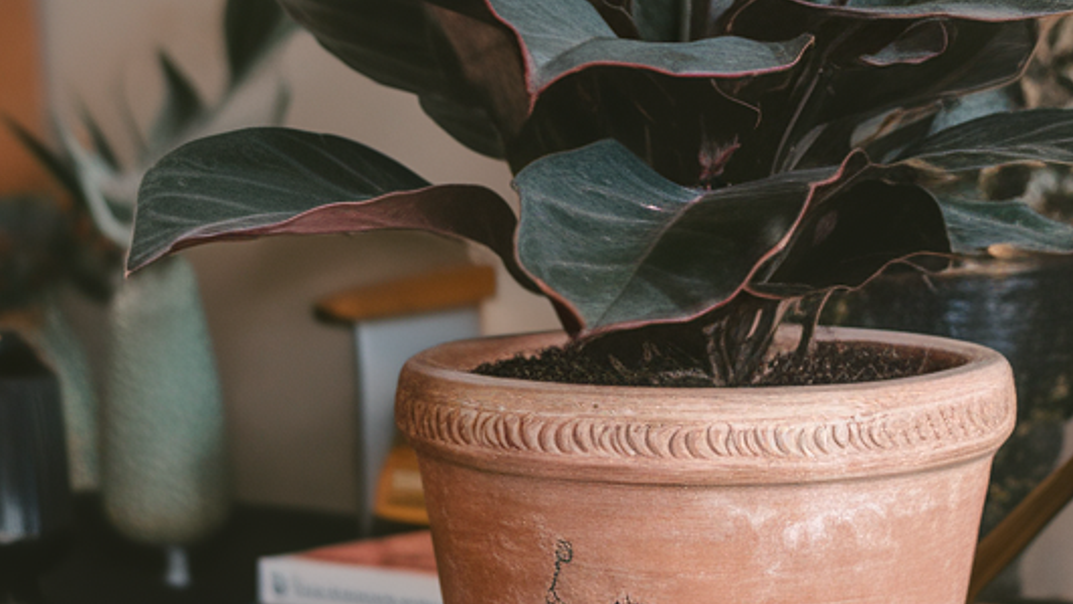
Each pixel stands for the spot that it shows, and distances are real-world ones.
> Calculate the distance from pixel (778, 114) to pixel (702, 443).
roughly 0.113 meters
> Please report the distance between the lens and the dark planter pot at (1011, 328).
roughly 1.363 meters
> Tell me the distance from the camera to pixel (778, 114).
roughly 1.121 meters
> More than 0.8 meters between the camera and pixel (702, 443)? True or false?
true
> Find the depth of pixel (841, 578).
roughly 1.089 meters
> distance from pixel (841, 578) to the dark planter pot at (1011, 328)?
roughly 0.289 meters
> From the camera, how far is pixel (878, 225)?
roughly 1.128 meters
